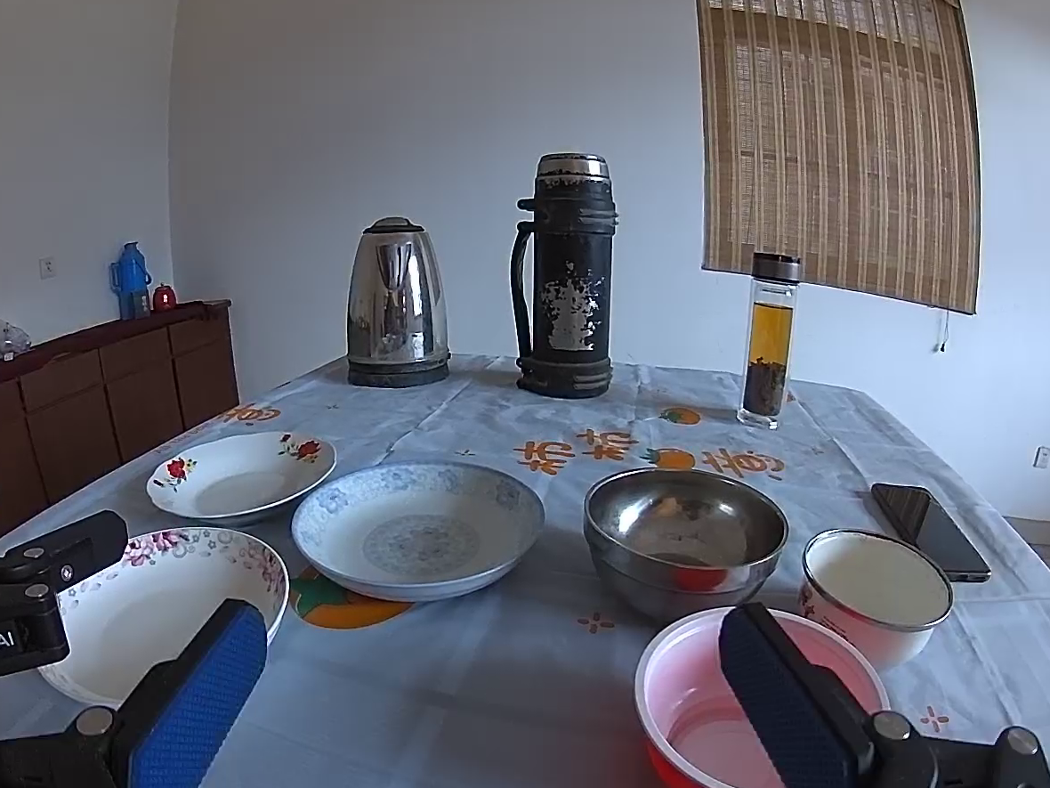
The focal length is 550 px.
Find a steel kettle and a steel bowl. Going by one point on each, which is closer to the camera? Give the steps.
Steel kettle: at (394, 293), depth ≈ 76.3 cm
Steel bowl: at (675, 542), depth ≈ 33.4 cm
Depths: 33.4 < 76.3
Closer to the camera: steel bowl
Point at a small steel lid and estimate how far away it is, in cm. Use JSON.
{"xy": [567, 165], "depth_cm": 63.7}
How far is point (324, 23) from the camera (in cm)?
177.9
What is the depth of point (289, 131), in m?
2.02
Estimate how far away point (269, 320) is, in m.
2.40
